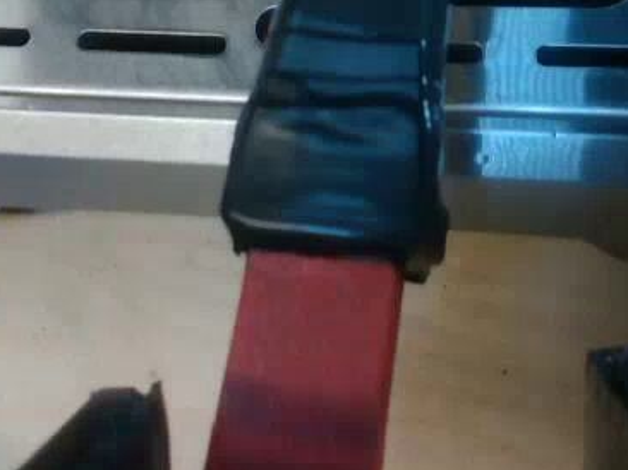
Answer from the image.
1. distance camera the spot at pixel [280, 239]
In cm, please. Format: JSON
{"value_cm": 12.6}
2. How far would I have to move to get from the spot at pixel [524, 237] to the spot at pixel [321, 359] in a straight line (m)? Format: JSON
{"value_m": 0.171}
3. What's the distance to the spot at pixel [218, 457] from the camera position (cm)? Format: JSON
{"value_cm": 12.2}
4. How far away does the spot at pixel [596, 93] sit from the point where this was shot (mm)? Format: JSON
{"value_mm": 232}
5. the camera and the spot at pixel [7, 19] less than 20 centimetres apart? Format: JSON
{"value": false}
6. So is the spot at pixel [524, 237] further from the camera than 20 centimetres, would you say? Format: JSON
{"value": true}
